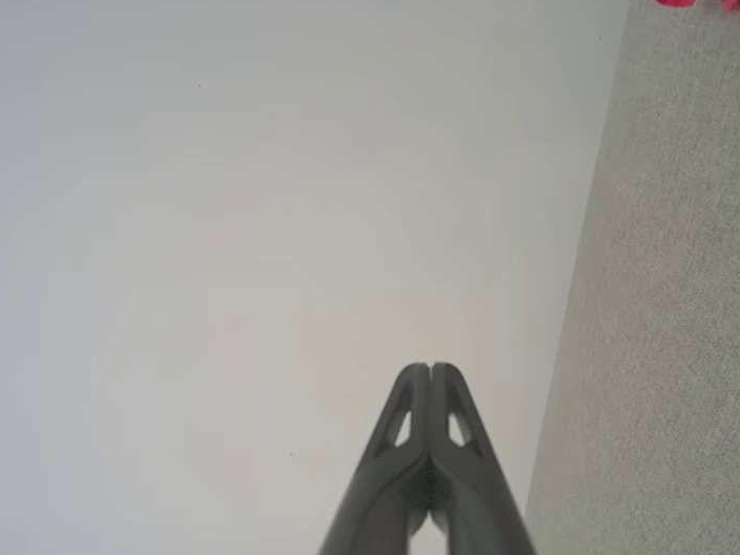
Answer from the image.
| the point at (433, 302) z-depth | 653 mm. |
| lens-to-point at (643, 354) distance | 244 mm. |
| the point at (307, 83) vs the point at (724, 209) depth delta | 382 mm. |
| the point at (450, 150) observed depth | 589 mm. |
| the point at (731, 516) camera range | 172 mm. |
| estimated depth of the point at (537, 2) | 527 mm. |
